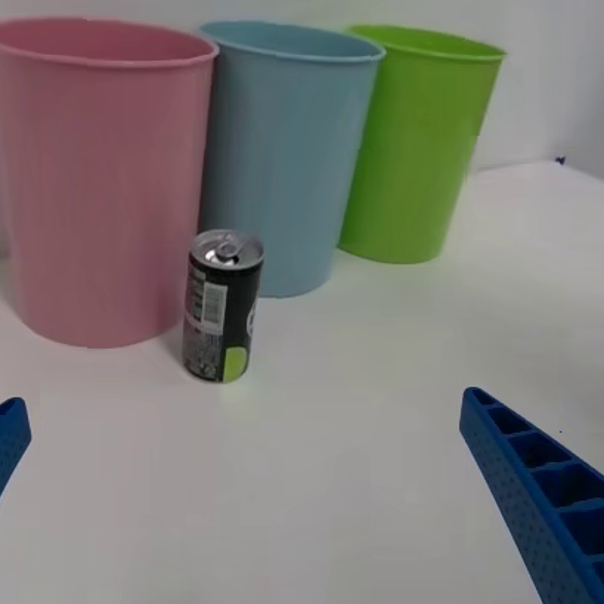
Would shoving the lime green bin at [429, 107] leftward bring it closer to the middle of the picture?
Yes.
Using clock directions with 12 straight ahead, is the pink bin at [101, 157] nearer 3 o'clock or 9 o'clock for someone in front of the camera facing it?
3 o'clock.
